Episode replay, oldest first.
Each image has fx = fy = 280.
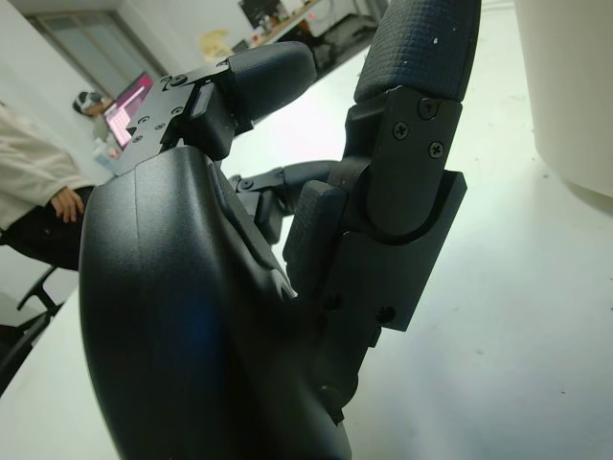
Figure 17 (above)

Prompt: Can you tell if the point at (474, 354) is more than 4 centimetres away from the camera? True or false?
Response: true

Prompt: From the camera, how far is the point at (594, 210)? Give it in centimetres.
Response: Maybe 12.0 centimetres.

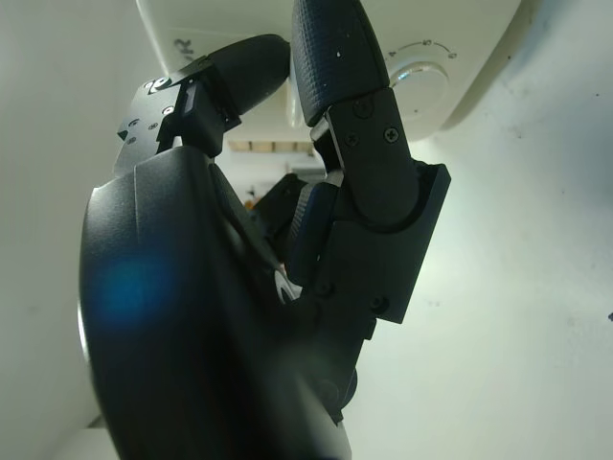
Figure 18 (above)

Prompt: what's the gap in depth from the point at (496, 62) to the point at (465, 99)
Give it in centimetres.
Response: About 2.5 centimetres further away.

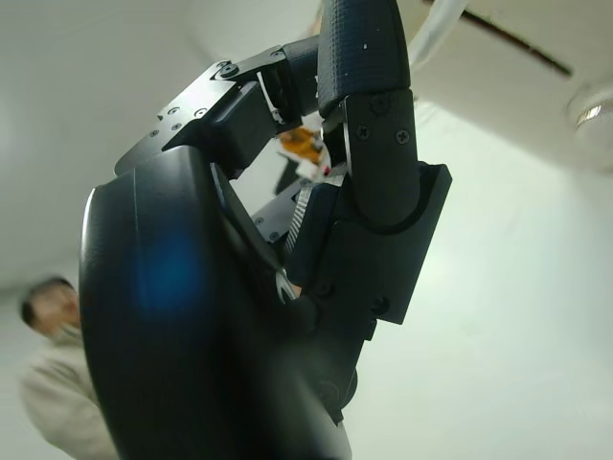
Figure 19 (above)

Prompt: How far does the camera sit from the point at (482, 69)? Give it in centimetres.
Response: The depth is 12.3 centimetres.

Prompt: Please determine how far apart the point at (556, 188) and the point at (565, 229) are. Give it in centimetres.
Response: Looks like 3.2 centimetres.

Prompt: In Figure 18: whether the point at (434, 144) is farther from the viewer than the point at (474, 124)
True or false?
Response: true

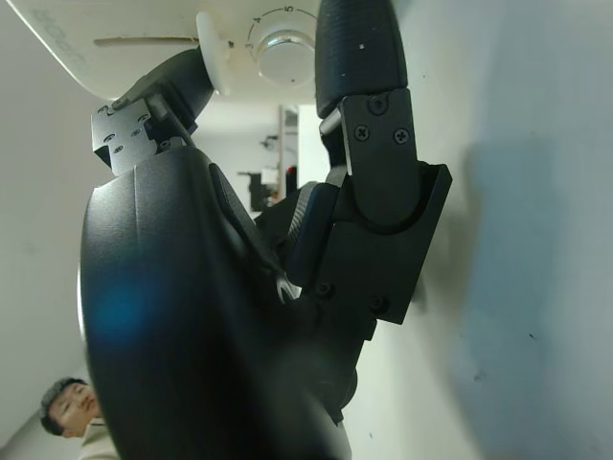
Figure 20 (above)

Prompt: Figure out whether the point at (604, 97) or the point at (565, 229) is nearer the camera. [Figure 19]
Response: The point at (604, 97) is closer.

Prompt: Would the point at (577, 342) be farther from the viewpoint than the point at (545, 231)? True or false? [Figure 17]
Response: false

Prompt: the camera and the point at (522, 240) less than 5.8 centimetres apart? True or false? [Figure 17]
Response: false

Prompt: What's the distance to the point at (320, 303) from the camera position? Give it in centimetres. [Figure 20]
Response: That's 7.6 centimetres.

